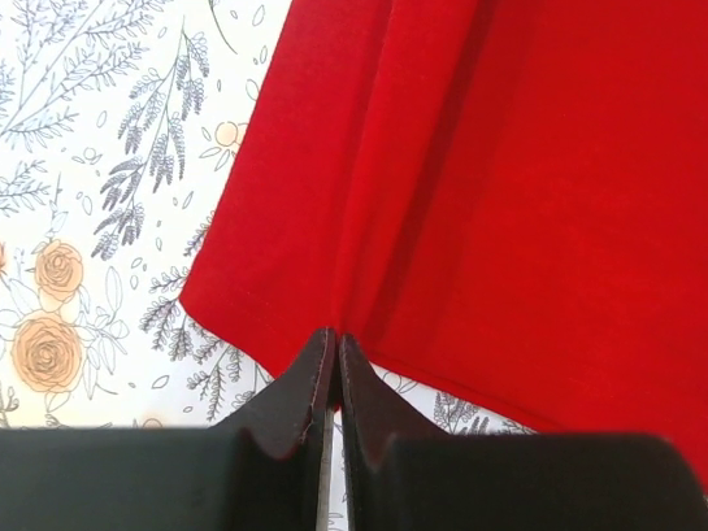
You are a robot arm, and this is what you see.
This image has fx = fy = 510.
Q: Tell me the distance from the viewpoint to the spot at pixel [490, 87]. (Unit: cm)
A: 19.6
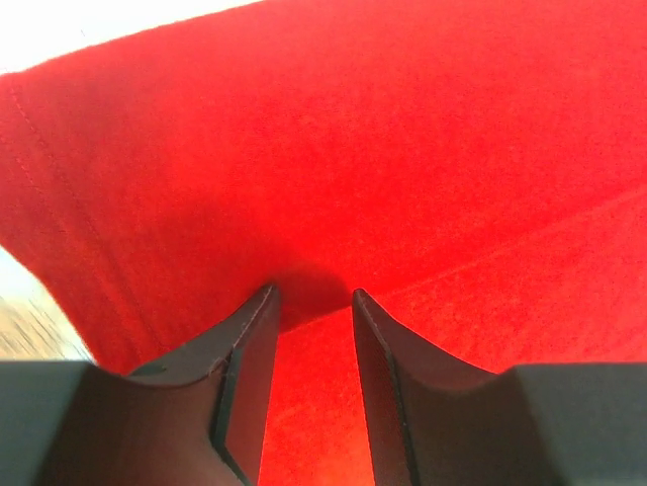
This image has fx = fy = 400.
Q: Tell me the distance from the viewpoint to the spot at pixel [249, 274]. (Unit: cm)
A: 14.1
